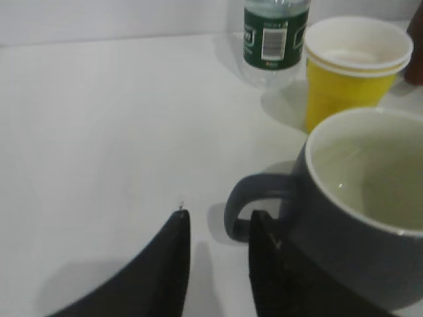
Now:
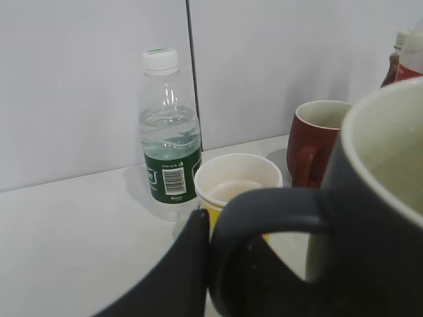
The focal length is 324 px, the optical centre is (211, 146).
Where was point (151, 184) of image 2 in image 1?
[246, 46]
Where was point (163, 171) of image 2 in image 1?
[264, 30]
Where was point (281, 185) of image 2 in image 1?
[408, 56]
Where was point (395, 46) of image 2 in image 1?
out of view
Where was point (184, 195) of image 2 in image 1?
[280, 63]
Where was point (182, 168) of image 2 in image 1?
[285, 30]
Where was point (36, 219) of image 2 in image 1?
[129, 68]
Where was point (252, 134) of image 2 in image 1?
[362, 14]
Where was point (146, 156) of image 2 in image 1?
[247, 12]
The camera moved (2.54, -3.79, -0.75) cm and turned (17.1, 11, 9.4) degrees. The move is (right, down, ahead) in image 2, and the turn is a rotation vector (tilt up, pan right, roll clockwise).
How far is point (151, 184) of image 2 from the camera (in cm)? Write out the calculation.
Same point in image 1: (246, 46)
Lens distortion: small
Without the rotation = (246, 46) rotated by (-17.1, -11, -9.4) degrees = (175, 146)
Disparity in y = 146 - 184 = -38 px
Pixels from centre = 146 - 146 = 0 px
Depth = (focal length * move down - pixels from centre * move ahead) / disparity = (324 * (-3.79) - 0 * (-0.75)) / (-38) = (-1227.96 - 0) / (-38) = -1227.96 / (-38) = 32.3 cm
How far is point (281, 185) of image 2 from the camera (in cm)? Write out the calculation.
Same point in image 1: (408, 56)
Lens distortion: small
Without the rotation = (408, 56) rotated by (-17.1, -11, -9.4) degrees = (317, 136)
Disparity in y = 136 - 185 = -49 px
Pixels from centre = 136 - 146 = -10 px
Depth = (focal length * move down - pixels from centre * move ahead) / disparity = (324 * (-3.79) - (-10) * (-0.75)) / (-49) = (-1227.96 - 7.5) / (-49) = -1235.46 / (-49) = 25.2 cm
